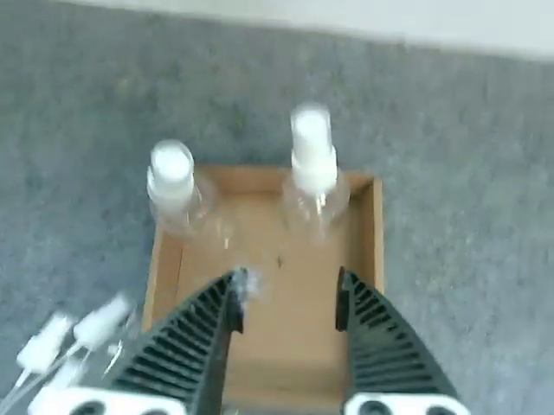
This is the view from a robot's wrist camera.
What is the distance between the surface at (90, 187) and the cardboard box seen at (285, 250), measured point to point? Roughly is fine.
About 171 millimetres.
How far from the camera would you say the cardboard box seen at (285, 250) is? Roughly is fine.
About 300 millimetres.
please estimate depth for the surface at (198, 135)
Roughly is fine.
About 334 millimetres.
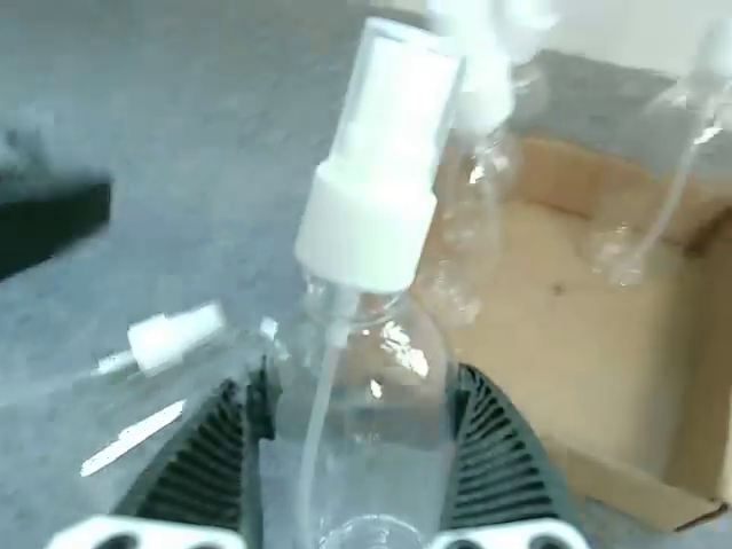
What is the distance between the surface at (591, 172) and the surface at (619, 499), measured point to point? Roughly is fine.
About 158 millimetres.
How far from the camera would you say the surface at (619, 499) is? Roughly is fine.
About 188 millimetres.
please estimate depth for the surface at (701, 502)
Roughly is fine.
About 165 millimetres.
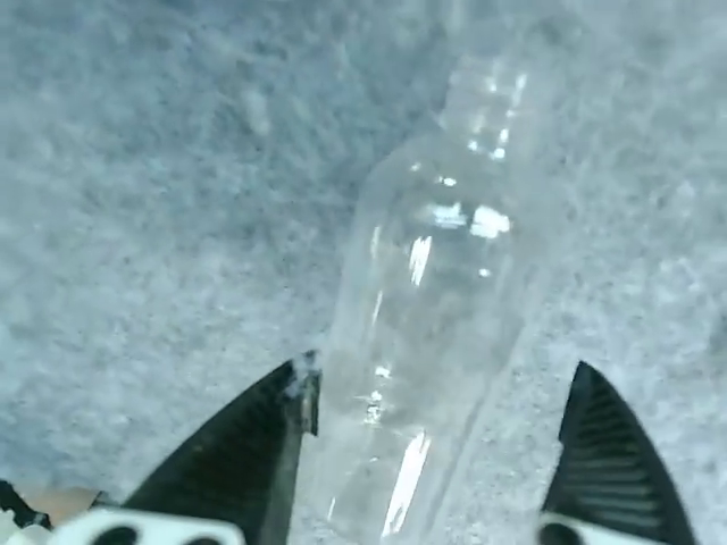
What is the distance between the grey counter seen at (138, 172) and the surface at (575, 148), measured point to point? Roughly is fine.
About 105 millimetres.
How far from the camera would you say the surface at (610, 81) is? Roughly is fine.
About 109 millimetres.
please estimate depth for the grey counter seen at (138, 172)
Roughly is fine.
About 128 millimetres.
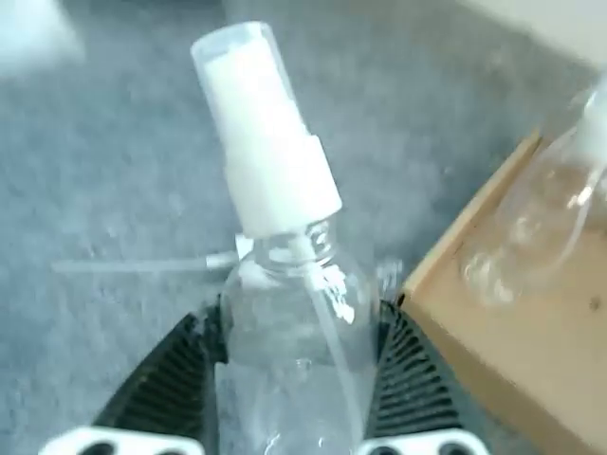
What is the distance between the surface at (365, 189) and the surface at (508, 221), measured point to point? Roughly is fine.
About 90 millimetres.
How far from the camera would you say the surface at (326, 122) is? Roughly is fine.
About 318 millimetres.
please estimate depth for the surface at (508, 221)
Roughly is fine.
About 263 millimetres.
